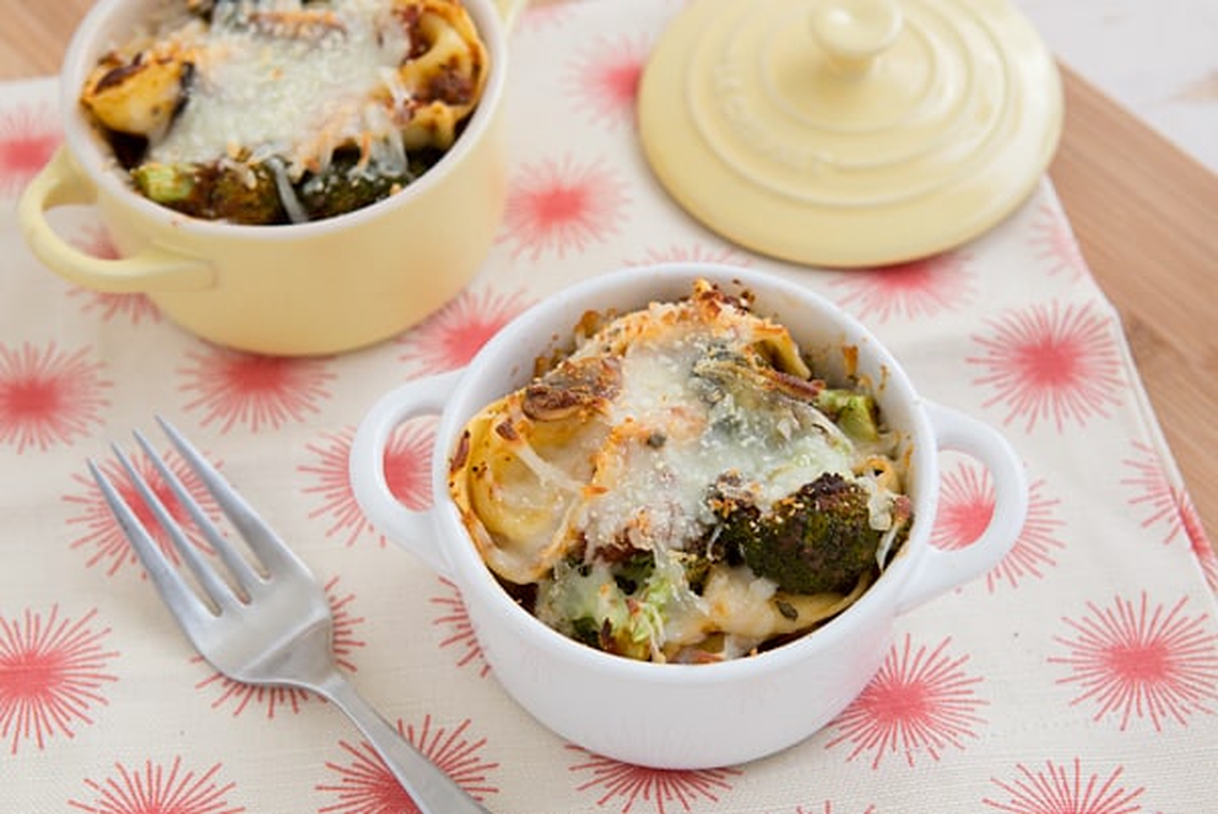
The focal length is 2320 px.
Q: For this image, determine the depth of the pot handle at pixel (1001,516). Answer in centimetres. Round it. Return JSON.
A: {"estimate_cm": 46}
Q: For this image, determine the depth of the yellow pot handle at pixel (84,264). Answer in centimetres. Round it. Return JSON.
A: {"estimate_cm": 53}
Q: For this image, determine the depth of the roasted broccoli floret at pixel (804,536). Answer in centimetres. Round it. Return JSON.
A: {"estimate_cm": 45}
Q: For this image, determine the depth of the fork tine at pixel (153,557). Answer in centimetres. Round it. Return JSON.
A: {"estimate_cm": 51}
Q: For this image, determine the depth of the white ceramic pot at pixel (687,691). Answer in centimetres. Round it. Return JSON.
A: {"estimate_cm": 45}
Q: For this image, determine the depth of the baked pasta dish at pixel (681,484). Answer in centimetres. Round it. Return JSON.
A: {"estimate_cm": 46}
